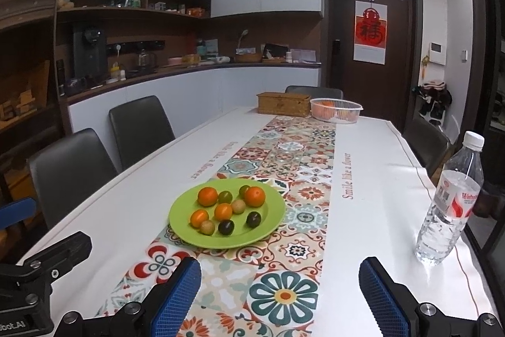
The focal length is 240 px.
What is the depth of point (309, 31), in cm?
190.3
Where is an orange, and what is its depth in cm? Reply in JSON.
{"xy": [208, 195], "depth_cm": 45.5}
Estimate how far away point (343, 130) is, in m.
0.964
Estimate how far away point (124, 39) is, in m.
1.226
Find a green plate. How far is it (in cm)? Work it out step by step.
Location: (273, 209)
Edge pixels: (168, 217), (284, 210)
Size in pixels = sqrt((284 - 168)**2 + (217 - 210)**2) = 116 px
Real size ~ 21.6 cm
Depth = focal length * real size / size in pixels = 240 * 21.6 / 116 = 44.7 cm
